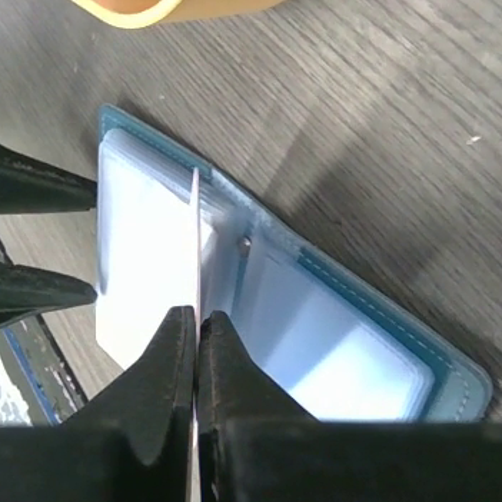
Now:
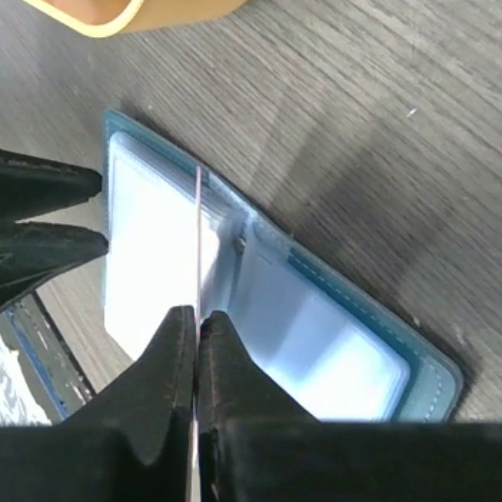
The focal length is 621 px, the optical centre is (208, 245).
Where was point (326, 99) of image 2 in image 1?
[372, 112]
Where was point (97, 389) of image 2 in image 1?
[85, 382]
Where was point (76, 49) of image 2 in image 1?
[80, 25]
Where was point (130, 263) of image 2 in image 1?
[130, 263]
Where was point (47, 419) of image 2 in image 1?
[23, 401]
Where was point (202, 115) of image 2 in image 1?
[221, 112]
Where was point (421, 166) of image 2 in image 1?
[478, 199]
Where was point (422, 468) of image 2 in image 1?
on the gripper
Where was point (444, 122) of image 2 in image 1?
out of view
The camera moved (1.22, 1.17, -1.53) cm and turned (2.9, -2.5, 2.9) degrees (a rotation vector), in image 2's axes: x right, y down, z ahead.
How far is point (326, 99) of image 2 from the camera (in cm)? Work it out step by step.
Same point in image 1: (372, 112)
Lens distortion: small
With the camera's turn undone = (372, 112) rotated by (-2.9, 2.5, -2.9) degrees = (393, 134)
Disparity in x = 393 - 326 = 67 px
Pixels from centre = 393 - 208 = 185 px
Depth = (focal length * move right - pixels from centre * move ahead) / disparity = (621 * 1.22 - 185 * (-1.53)) / 67 = (757.62 - (-283.05)) / 67 = 1040.67 / 67 = 15.5 cm
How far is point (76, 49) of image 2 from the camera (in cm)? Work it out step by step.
Same point in image 1: (80, 25)
Lens distortion: small
With the camera's turn undone = (80, 25) rotated by (-2.9, 2.5, -2.9) degrees = (100, 67)
Disparity in x = 100 - 76 = 24 px
Pixels from centre = 100 - 208 = -108 px
Depth = (focal length * move right - pixels from centre * move ahead) / disparity = (621 * 1.22 - (-108) * (-1.53)) / 24 = (757.62 - 165.24) / 24 = 592.38 / 24 = 24.7 cm
